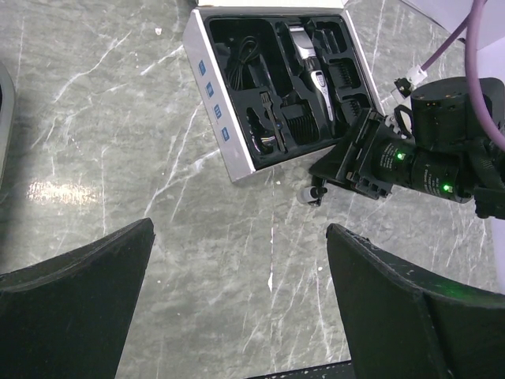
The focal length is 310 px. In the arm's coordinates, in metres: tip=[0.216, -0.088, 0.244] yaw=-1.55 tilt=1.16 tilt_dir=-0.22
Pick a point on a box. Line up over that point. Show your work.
Box: at (248, 134)
Spot straight below the gripper: (146, 245)
Offset right in the image ≈ 0.097 m
Offset up in the image ≈ 0.133 m
Image right, in the arm's axes = (cos(yaw), sin(yaw)) = (cos(-1.55), sin(-1.55)) = (0.021, -1.000)
Image up, in the arm's axes = (-sin(yaw), cos(yaw)) = (1.000, 0.021)
Move = offset right * image right + offset up * image up = 0.097 * (0.021, -1.000) + 0.133 * (1.000, 0.021) = (0.135, -0.094) m
Target = tip + move = (0.216, -0.088) + (0.135, -0.094) = (0.351, -0.182) m
Distance to move = sqrt(0.135^2 + (-0.094)^2) = 0.165 m
Lined up to begin with (within 0.02 m)? 0.165 >= 0.02, so no
